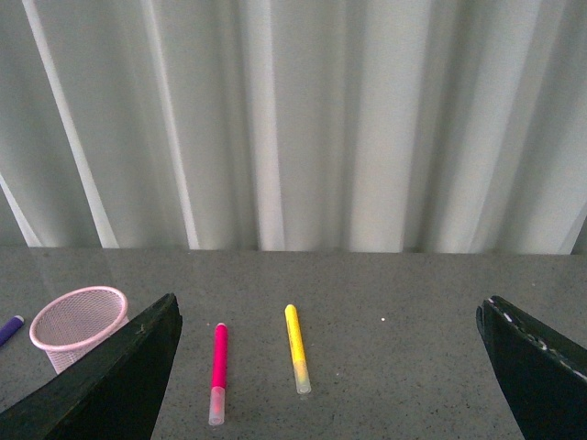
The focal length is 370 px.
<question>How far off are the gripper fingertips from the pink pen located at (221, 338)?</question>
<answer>approx 39.2 centimeters</answer>
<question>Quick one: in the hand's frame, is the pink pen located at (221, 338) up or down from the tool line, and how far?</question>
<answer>down 28.5 centimeters</answer>
